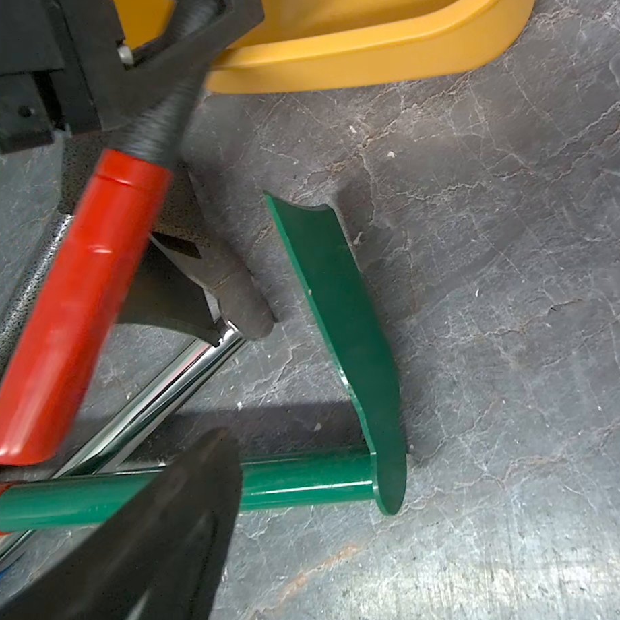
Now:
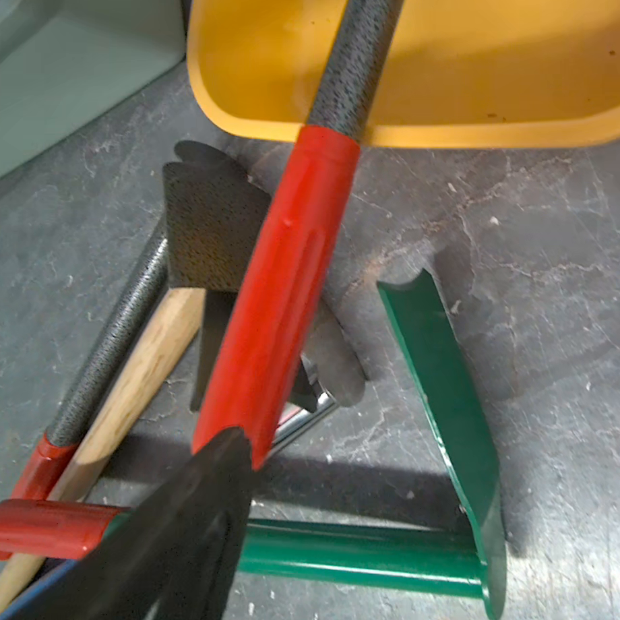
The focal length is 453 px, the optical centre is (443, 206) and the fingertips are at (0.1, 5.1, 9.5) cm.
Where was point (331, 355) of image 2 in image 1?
[242, 302]
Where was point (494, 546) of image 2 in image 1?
[392, 453]
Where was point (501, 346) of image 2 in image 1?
[399, 268]
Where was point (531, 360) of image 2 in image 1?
[426, 277]
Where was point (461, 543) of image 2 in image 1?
[358, 451]
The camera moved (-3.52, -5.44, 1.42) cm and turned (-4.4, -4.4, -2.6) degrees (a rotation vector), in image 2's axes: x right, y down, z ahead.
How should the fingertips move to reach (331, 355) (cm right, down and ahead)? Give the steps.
Same point in image 1: (242, 302)
Lens distortion: small
Without the rotation = (242, 302) rotated by (4.4, 4.4, 2.6) degrees = (281, 256)
Shift in y = 256 - 355 = -99 px
Pixels from centre = 256 - 206 = 50 px
Depth = (focal length × move down - pixels from centre × move ahead) / shift = (453 × (-5.44) - 50 × 1.42) / (-99) = (-2464.32 - 71) / (-99) = -2535.32 / (-99) = 25.6 cm
Right of the camera ≈ -6.3 cm
Down from the camera ≈ 7.8 cm
Offset = (right, down, depth) - fingertips = (-6.3, 7.8, 25.6) - (0.1, 5.1, 9.5) = (-6.4, 2.7, 16.1) cm
If I closed now, would that point be between the fingertips? no
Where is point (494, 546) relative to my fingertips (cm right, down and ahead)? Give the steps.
Same point in image 1: (392, 453)
Lens distortion: small
Without the rotation = (392, 453) rotated by (4.4, 4.4, 2.6) degrees = (418, 407)
Shift in y = 407 - 546 = -139 px
Pixels from centre = 407 - 206 = 201 px
Depth = (focal length × move down - pixels from centre × move ahead) / shift = (453 × (-5.44) - 201 × 1.42) / (-139) = (-2464.32 - 285.42) / (-139) = -2749.74 / (-139) = 19.8 cm
Right of the camera ≈ 2.2 cm
Down from the camera ≈ 13.9 cm
Offset = (right, down, depth) - fingertips = (2.2, 13.9, 19.8) - (0.1, 5.1, 9.5) = (2.1, 8.8, 10.3) cm
If I closed now, would that point be between the fingertips? no
